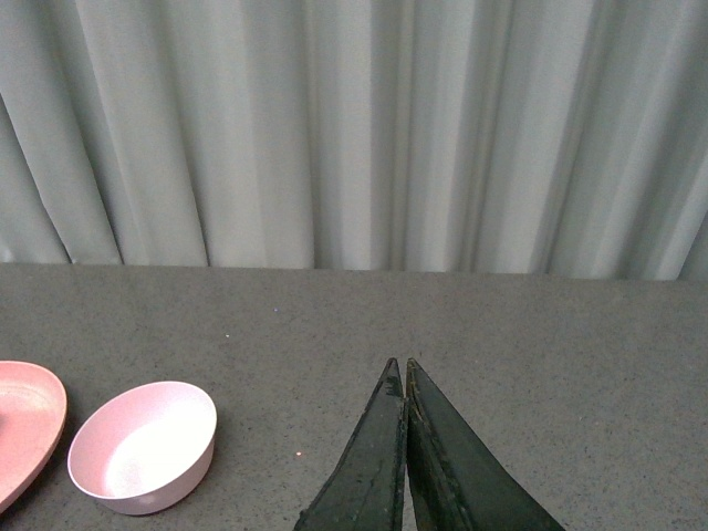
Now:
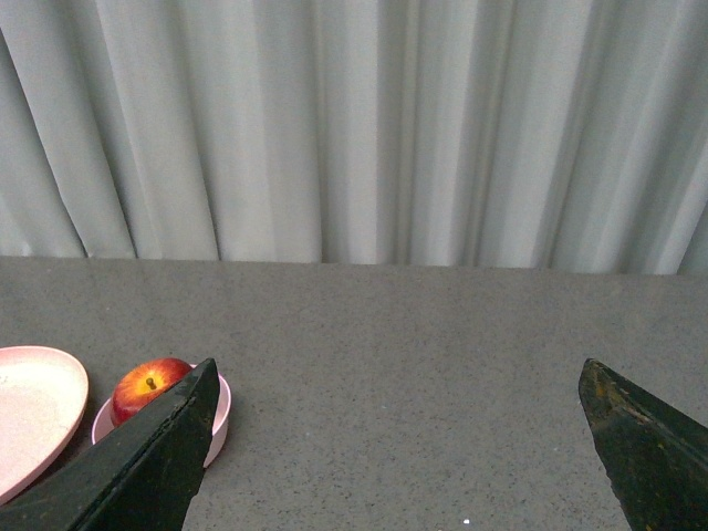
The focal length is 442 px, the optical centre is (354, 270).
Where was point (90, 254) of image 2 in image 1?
[74, 261]
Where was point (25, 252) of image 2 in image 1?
[6, 258]
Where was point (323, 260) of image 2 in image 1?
[316, 266]
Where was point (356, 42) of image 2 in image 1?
[349, 41]
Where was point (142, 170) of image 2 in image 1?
[126, 174]
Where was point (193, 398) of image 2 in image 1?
on the gripper
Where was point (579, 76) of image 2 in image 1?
[579, 77]
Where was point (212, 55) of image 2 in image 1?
[199, 54]
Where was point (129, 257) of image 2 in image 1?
[115, 263]
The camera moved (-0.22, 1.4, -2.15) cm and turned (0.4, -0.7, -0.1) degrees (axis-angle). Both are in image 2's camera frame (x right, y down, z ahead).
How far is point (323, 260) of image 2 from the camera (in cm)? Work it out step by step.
In image 1: (316, 266)
Lens distortion: small
Corrected for the turn = (316, 266) rotated by (-0.4, 0.7, 0.1) degrees = (321, 269)
Parallax in y = 269 - 260 = 9 px, too small to triangulate
Estimated depth ≈ 77.3 cm
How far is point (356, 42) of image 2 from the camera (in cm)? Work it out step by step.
In image 1: (349, 41)
Lens distortion: small
Corrected for the turn = (349, 41) rotated by (-0.4, 0.7, 0.1) degrees = (355, 45)
Parallax in y = 45 - 42 = 3 px, too small to triangulate
Estimated depth ≈ 57.1 cm
